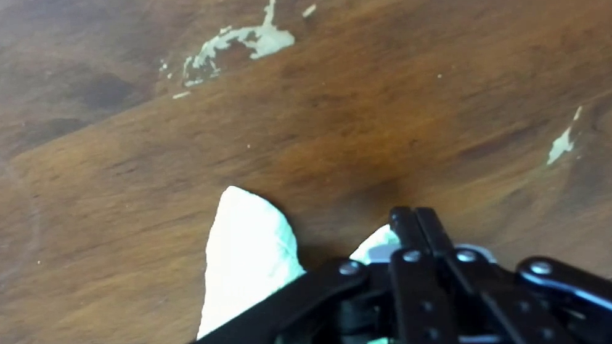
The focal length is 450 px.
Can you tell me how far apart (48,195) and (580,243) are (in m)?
0.217

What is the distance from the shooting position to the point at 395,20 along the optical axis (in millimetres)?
163

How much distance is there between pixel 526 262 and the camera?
120 mm

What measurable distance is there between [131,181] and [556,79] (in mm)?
167

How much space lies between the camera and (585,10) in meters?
0.161

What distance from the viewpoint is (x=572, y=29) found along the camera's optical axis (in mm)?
163

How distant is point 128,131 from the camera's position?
0.570ft

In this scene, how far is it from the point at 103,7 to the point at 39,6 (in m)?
0.021

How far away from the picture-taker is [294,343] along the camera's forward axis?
9.9 cm

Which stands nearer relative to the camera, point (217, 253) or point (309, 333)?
point (309, 333)

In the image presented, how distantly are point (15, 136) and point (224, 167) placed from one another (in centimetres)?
7.6

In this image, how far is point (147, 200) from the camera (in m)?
0.181

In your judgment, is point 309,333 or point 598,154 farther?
point 598,154

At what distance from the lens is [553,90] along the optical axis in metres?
0.169

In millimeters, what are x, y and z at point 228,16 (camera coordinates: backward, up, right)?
(-163, 55, -27)

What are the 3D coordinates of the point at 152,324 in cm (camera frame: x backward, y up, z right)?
(-19.6, -6.5, -6.6)

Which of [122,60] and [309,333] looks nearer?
[309,333]

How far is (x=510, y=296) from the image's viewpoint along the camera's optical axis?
0.319 feet

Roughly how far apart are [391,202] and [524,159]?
0.184ft

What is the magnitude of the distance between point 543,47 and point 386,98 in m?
0.061

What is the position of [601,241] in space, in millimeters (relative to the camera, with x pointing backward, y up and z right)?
(-186, -30, 127)
